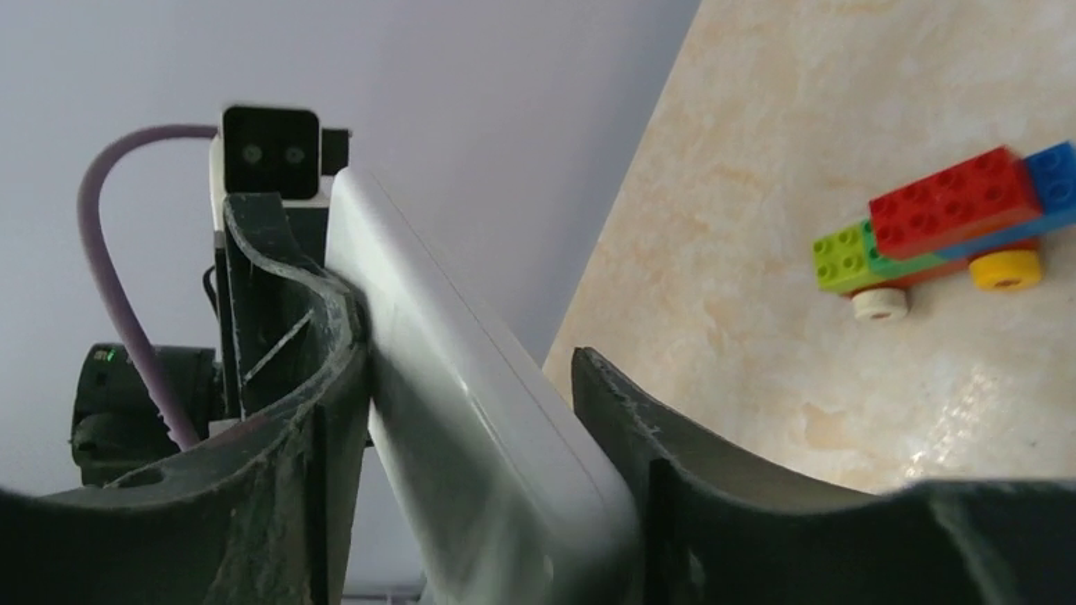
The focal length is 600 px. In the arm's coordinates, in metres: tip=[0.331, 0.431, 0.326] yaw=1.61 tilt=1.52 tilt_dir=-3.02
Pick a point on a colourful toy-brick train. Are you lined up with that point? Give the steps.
Colourful toy-brick train: at (964, 219)
Where the gripper would land if lowered straight down: (472, 358)
Offset right in the picture ≈ 0.043 m
Offset up in the picture ≈ 0.112 m
Picture right, in the arm's axes = (cos(yaw), sin(yaw)) = (cos(1.61), sin(1.61)) = (-0.039, 0.999)
Picture up, in the arm's axes = (-sin(yaw), cos(yaw)) = (-0.999, -0.039)
Move = offset right × picture right + offset up × picture up = 0.043 × (-0.039, 0.999) + 0.112 × (-0.999, -0.039) = (-0.114, 0.039) m
Target = tip + move = (0.331, 0.431) + (-0.114, 0.039) = (0.217, 0.470) m
Distance to move = √((-0.114)² + 0.039²) = 0.120 m
Lined up (within 0.02 m)? 0.120 ≥ 0.02, so no
